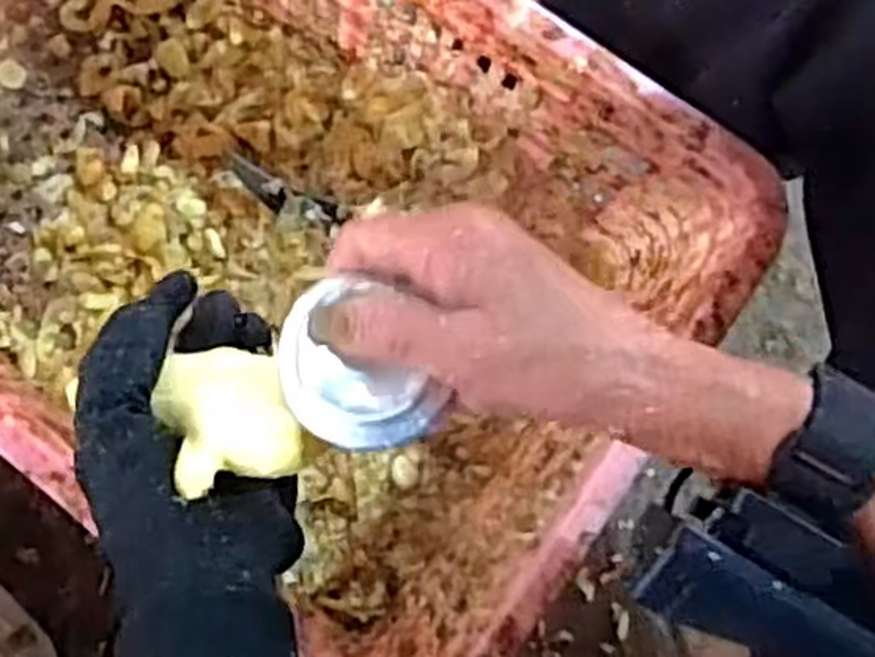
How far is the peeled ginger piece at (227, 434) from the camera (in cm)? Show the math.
Endpoints: (172, 351), (208, 496)
Real size ≈ 5.6 cm
Apparent size = √((208 − 172)² + (496 − 351)²) = 149 px
Focal length ≈ 1040 px
Distance = focal length × real size / apparent size = 1040 × 5.6 / 149 = 39.1 cm
